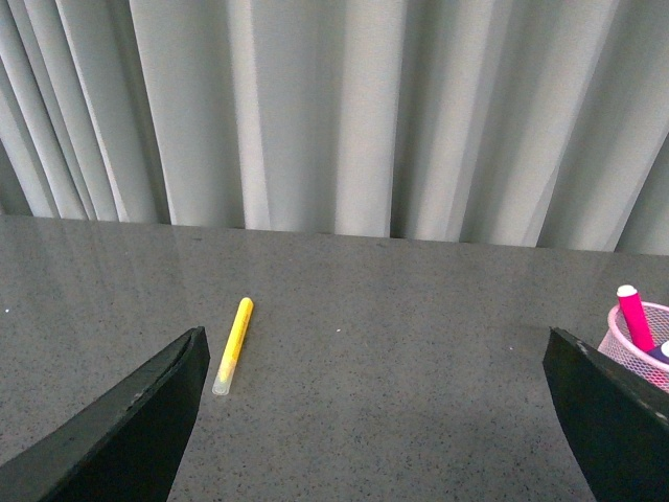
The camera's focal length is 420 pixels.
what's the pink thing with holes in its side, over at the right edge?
it looks like a small basket holding a few things.

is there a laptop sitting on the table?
no, there isn't

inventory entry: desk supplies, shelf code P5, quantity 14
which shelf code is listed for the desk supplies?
the shelf code listed is P5.

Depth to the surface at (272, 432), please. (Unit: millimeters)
361 millimeters

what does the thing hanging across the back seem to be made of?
some kind of fabric

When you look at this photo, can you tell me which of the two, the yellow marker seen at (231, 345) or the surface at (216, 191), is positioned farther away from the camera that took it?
The surface at (216, 191)

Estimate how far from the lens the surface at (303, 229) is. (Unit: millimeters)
688 millimeters

